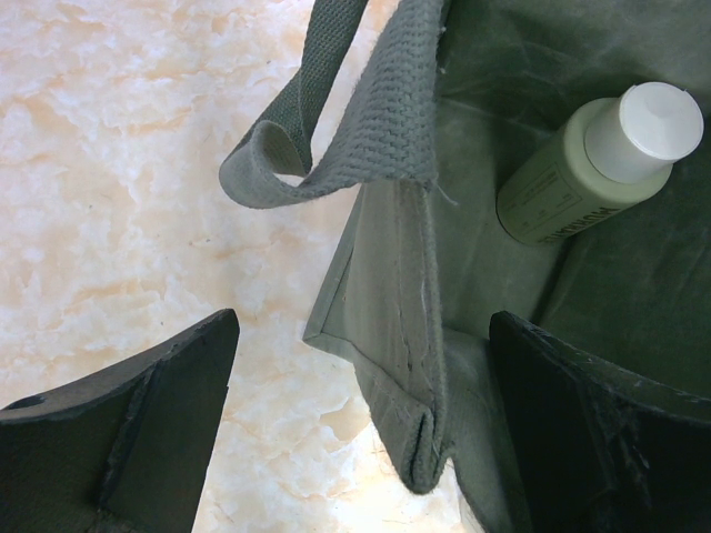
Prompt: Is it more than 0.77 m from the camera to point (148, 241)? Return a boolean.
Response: False

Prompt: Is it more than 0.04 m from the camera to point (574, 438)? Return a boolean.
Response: True

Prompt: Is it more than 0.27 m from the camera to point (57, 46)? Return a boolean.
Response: True

